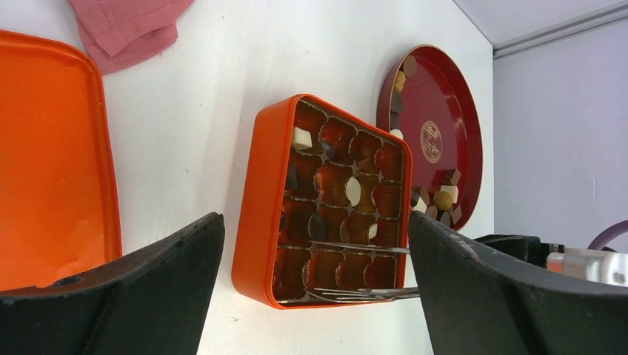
I need the distance between the fingertips and the orange gridded box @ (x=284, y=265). No need to be exact. Write numbers in words.
six inches
tool tip to the orange lid, distance please
No need to be exact. Write numbers in words.
seven inches
